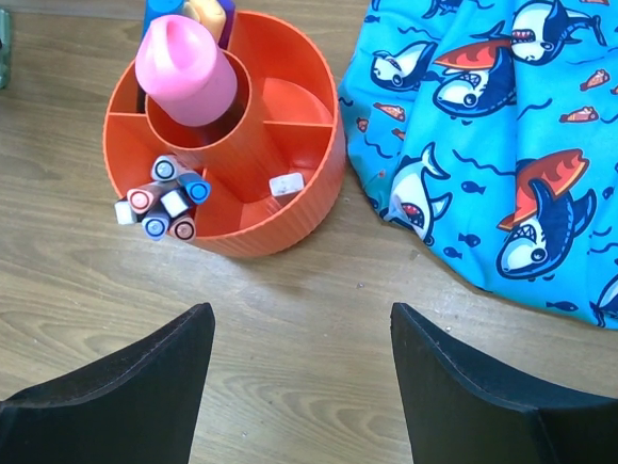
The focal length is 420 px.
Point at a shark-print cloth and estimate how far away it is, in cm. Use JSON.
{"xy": [500, 116], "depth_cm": 28.8}
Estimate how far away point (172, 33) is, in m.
0.19
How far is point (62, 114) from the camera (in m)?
0.39
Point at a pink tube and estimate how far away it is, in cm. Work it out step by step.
Pixel: (182, 69)
Opposite edges: (154, 99), (214, 41)
Apparent size = √((214 - 154)² + (99 - 41)²) = 83 px
True size ≈ 3.9 cm
Depth = focal length · true size / apparent size = 420 · 3.9 / 83 = 19.7 cm
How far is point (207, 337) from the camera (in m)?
0.14
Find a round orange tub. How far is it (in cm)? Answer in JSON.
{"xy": [289, 128], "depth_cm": 24.7}
